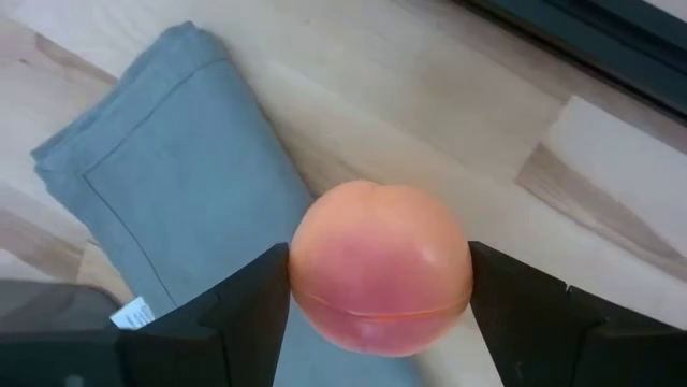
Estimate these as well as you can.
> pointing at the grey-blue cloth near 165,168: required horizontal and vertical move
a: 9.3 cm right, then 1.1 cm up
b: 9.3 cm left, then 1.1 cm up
b
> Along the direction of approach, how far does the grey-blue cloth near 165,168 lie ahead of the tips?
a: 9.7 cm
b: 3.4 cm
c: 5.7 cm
c
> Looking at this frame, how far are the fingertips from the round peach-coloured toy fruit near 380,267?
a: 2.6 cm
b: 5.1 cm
a
